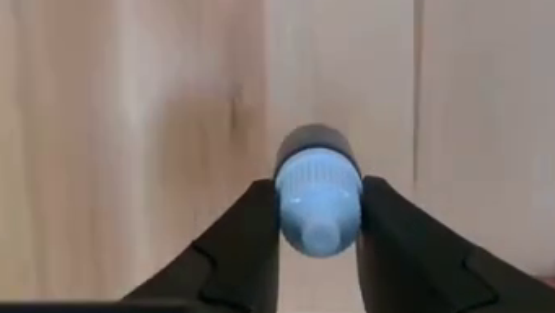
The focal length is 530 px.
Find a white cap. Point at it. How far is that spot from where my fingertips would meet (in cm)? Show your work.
Where the fingertips would meet: at (323, 206), depth ≈ 11.0 cm
White cap: at (319, 176), depth ≈ 9.7 cm
Forward = object depth - fingertip depth = 9.7 - 11.0 = -1.3 cm
Right of the fingertips ≈ -0.2 cm
Down from the fingertips ≈ -0.8 cm
Distance = √(forward² + right² + down²) = √((-1.3)² + (-0.2)² + (-0.8)²) = 1.5 cm
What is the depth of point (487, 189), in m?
0.157
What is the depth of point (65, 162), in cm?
16.6
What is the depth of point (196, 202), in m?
0.164
